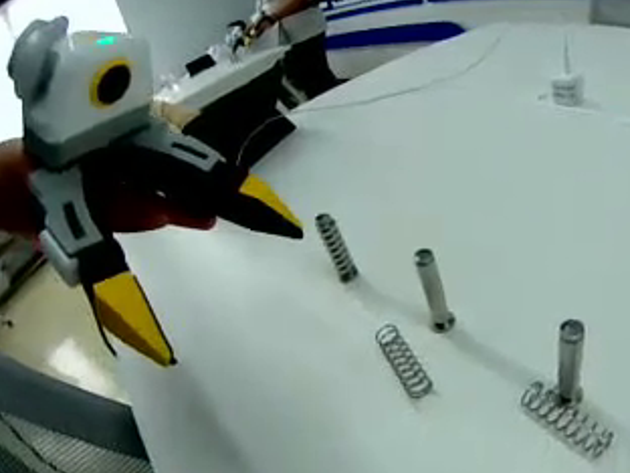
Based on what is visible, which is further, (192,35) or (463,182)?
(192,35)

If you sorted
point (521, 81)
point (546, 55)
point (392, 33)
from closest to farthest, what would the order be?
1. point (521, 81)
2. point (546, 55)
3. point (392, 33)

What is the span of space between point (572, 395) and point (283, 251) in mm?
293

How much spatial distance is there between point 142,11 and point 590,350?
480.9 centimetres

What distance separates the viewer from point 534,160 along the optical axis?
37.9 cm

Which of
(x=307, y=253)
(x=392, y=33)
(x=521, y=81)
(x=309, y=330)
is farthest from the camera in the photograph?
(x=392, y=33)

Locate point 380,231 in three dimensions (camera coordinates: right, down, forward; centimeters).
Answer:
(5.8, -0.5, 37.4)

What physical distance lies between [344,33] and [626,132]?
3653 mm

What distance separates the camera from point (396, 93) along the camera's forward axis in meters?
0.696

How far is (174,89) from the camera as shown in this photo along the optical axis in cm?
273.6

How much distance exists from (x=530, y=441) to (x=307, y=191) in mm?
380

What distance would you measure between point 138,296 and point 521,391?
0.662ft

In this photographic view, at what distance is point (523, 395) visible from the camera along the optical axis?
184 mm

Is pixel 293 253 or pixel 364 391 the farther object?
pixel 293 253

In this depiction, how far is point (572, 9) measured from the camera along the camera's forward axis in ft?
5.784

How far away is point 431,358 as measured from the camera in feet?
0.794

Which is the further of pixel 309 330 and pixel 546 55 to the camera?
pixel 546 55

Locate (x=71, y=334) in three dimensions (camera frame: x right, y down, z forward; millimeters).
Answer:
(-1547, 524, 2285)

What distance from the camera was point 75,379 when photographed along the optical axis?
1888 mm

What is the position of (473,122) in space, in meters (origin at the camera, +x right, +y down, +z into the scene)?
(0.193, -0.150, 0.500)

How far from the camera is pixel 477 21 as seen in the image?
2.372 metres

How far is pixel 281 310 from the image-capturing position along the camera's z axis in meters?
0.339

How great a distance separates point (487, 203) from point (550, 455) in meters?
0.235
